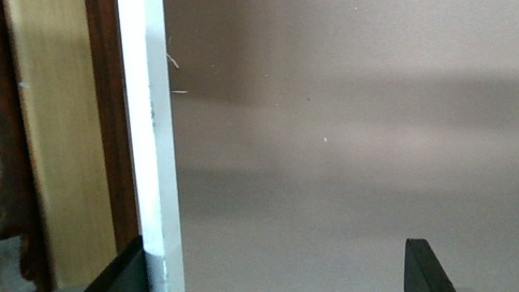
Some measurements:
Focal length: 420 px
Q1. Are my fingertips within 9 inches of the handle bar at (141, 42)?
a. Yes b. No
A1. a

